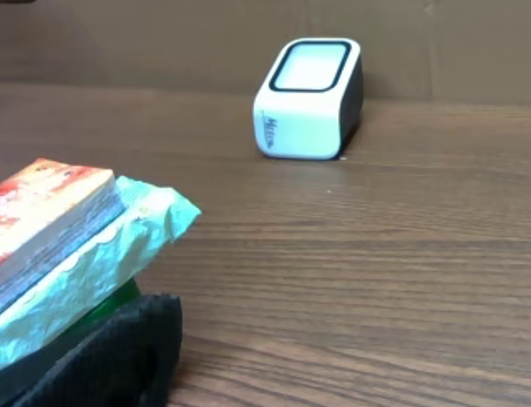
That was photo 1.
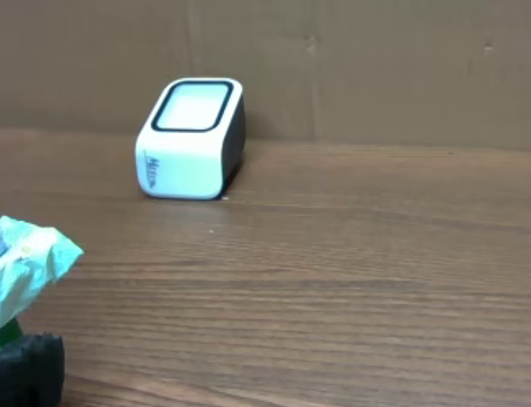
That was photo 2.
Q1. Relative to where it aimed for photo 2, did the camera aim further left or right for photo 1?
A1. left

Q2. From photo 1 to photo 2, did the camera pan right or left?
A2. right

